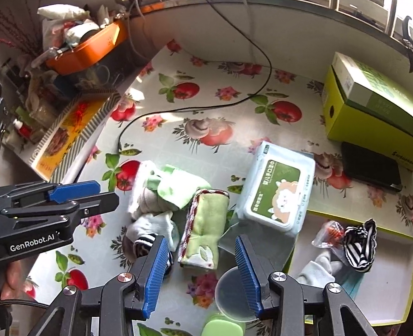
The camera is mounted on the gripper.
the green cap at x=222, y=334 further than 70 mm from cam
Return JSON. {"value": true}
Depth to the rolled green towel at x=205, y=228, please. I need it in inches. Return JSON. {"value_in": 9.9}
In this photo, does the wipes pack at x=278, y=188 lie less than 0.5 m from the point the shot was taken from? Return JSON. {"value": true}
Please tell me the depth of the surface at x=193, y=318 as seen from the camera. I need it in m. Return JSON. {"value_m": 0.214}
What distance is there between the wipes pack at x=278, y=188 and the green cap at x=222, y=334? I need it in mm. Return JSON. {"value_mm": 190}
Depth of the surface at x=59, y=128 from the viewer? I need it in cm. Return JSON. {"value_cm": 52.1}
